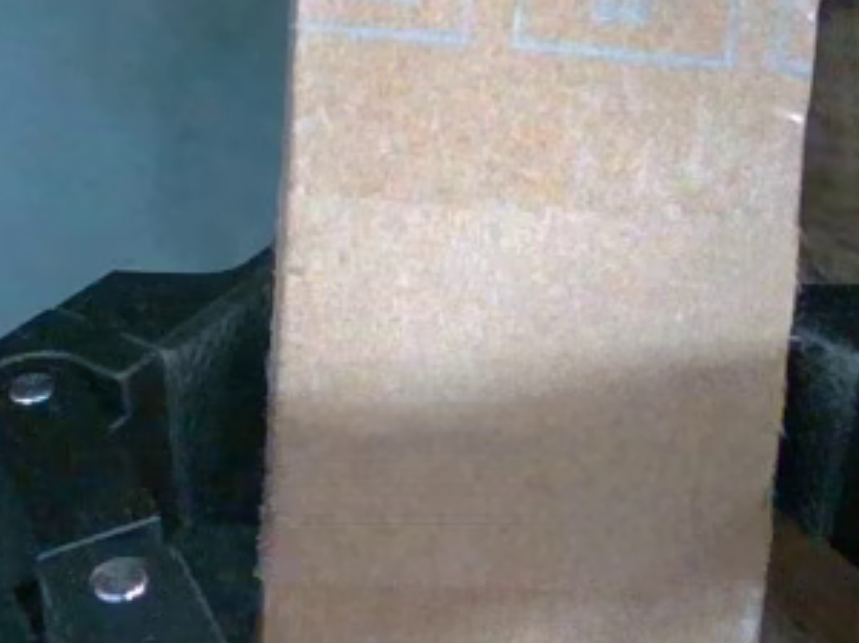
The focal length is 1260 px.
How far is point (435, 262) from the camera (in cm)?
12.1
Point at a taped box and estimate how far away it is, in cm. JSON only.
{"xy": [472, 584], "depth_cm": 12.4}
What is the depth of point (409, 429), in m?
0.122
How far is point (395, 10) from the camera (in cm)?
11.7
